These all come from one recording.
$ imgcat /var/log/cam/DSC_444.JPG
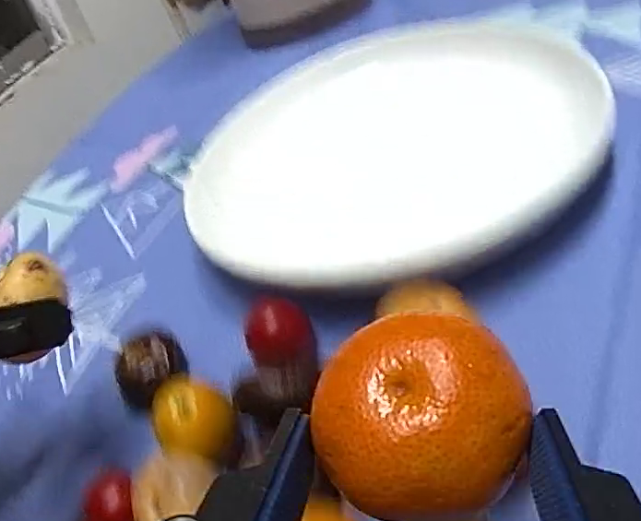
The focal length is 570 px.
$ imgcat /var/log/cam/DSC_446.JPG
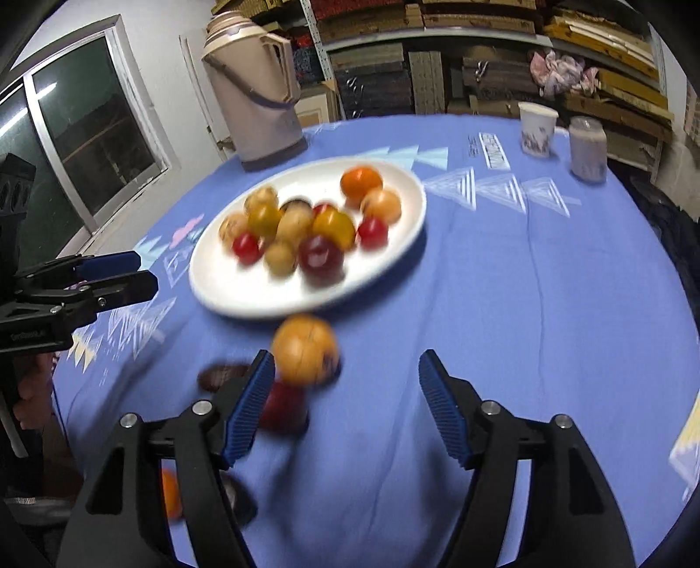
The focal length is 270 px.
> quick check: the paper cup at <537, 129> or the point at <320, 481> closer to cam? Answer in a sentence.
Between the paper cup at <537, 129> and the point at <320, 481>, the lens is nearest to the point at <320, 481>.
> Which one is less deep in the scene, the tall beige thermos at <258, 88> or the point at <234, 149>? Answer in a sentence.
When the tall beige thermos at <258, 88> and the point at <234, 149> are compared by distance to the camera, the closer is the tall beige thermos at <258, 88>.
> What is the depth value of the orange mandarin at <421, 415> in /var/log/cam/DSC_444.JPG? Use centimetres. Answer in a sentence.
The camera is separated from the orange mandarin at <421, 415> in /var/log/cam/DSC_444.JPG by 10.1 centimeters.
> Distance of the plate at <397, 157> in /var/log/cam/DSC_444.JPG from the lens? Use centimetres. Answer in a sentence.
Looking through the camera, the plate at <397, 157> in /var/log/cam/DSC_444.JPG is about 33.7 centimeters away.
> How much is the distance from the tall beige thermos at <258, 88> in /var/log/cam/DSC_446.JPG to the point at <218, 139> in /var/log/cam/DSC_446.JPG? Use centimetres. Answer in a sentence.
Measured point to point, the tall beige thermos at <258, 88> in /var/log/cam/DSC_446.JPG and the point at <218, 139> in /var/log/cam/DSC_446.JPG are 125.4 centimeters apart.
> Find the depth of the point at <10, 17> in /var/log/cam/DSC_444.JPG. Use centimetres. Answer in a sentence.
Looking through the camera, the point at <10, 17> in /var/log/cam/DSC_444.JPG is about 130.8 centimeters away.
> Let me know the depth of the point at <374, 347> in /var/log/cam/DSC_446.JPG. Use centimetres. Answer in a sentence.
The estimated depth of the point at <374, 347> in /var/log/cam/DSC_446.JPG from the camera is 18.5 centimeters.
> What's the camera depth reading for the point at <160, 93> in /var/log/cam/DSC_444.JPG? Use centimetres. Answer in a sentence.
The point at <160, 93> in /var/log/cam/DSC_444.JPG sits 61.6 centimeters from the camera.
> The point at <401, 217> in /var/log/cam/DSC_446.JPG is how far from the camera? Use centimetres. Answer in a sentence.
Seen from the camera, the point at <401, 217> in /var/log/cam/DSC_446.JPG lies at a depth of 25.5 centimeters.
